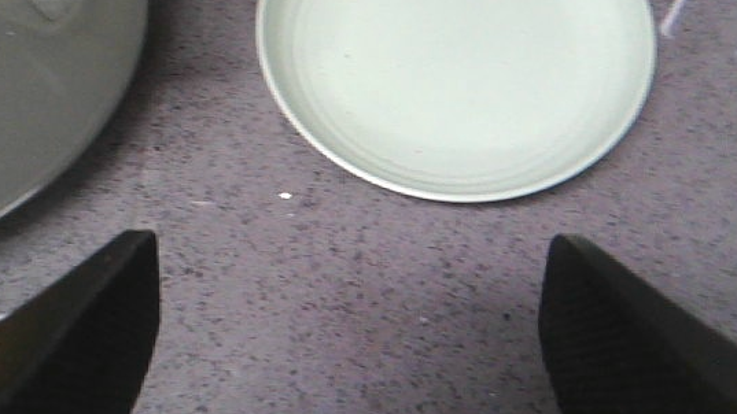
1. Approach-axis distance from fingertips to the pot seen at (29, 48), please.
Something like 151mm.
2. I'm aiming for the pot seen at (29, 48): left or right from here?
Confirmed: left.
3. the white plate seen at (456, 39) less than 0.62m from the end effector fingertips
Yes
